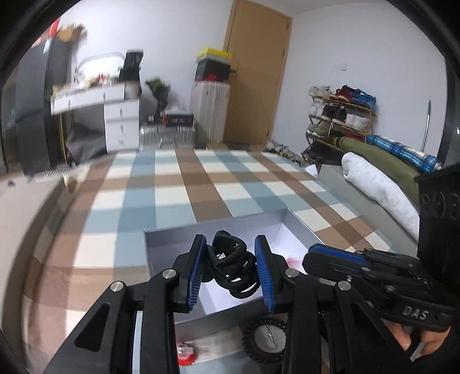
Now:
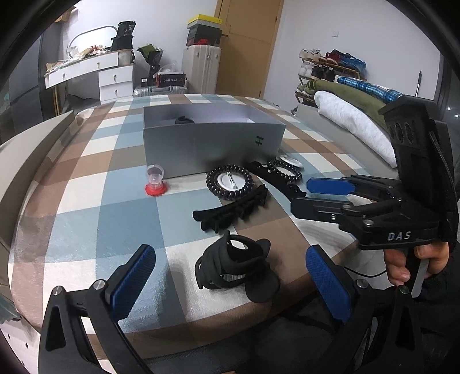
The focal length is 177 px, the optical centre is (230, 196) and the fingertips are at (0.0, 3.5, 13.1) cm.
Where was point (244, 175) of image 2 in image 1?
[284, 330]
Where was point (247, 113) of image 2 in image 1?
[281, 218]
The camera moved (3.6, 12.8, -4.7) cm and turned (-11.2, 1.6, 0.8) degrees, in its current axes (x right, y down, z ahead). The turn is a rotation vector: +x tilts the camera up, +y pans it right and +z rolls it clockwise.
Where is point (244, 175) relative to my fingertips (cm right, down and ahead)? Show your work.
In image 1: (284, 330)
Lens distortion: too large to triangulate
Depth by eye ≈ 20.4 cm
Right of the camera = (x - centre x) * depth / focal length = (244 - 230) * 20.4 / 177 = 1.6 cm
Down from the camera = (y - centre y) * depth / focal length = (175 - 196) * 20.4 / 177 = -2.4 cm
From the fingertips = (right, down, depth) - fingertips = (1.6, -2.4, 20.4) - (0.0, 3.5, 13.1) = (1.6, -5.9, 7.3) cm
Between the fingers? no
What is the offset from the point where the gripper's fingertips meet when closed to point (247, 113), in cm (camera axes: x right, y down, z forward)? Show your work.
In image 1: (281, 218)
Lens distortion: too large to triangulate
Depth by eye ≈ 28.9 cm
Right of the camera ≈ 3.0 cm
Down from the camera ≈ -14.8 cm
From the fingertips = (right, down, depth) - fingertips = (3.0, -14.8, 28.9) - (0.0, 3.5, 13.1) = (3.0, -18.3, 15.8) cm
Between the fingers? no
